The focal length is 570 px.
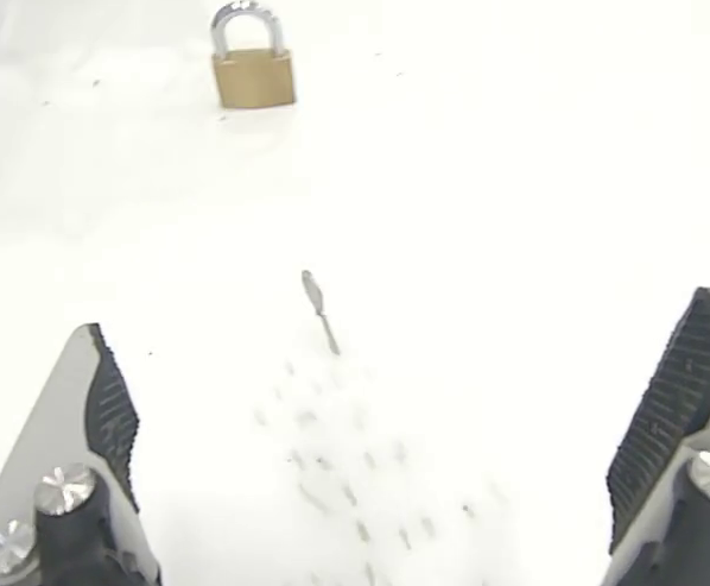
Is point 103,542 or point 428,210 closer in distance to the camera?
point 103,542

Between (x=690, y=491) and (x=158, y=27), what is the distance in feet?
1.344

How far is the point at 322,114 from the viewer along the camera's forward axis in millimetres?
333

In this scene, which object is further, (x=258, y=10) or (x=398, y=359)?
(x=258, y=10)

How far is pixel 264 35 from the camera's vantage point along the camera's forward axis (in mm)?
375

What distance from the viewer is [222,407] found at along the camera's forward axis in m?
0.233

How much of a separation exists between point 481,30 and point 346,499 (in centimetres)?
31.8

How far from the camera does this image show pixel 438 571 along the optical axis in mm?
200

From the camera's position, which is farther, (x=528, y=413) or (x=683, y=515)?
(x=528, y=413)

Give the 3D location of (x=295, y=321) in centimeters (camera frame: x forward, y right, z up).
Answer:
(25.6, -2.6, -1.2)

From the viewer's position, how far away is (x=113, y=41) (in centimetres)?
37.3

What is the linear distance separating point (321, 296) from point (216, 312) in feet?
0.158

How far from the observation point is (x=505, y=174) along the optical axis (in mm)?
308

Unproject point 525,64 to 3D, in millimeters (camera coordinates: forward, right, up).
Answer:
(361, 109, 146)

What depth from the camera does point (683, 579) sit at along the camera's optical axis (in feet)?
0.224

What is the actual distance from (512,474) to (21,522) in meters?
0.179

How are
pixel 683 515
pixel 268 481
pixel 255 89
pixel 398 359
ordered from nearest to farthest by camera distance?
pixel 683 515 → pixel 268 481 → pixel 398 359 → pixel 255 89

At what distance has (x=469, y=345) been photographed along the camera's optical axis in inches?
9.80

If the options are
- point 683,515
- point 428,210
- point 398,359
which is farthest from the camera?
point 428,210

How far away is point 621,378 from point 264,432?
0.152m

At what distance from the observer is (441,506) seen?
212 mm

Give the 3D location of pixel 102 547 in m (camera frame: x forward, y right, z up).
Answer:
(0.075, -0.034, -0.034)

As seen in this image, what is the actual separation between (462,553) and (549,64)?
0.299 metres
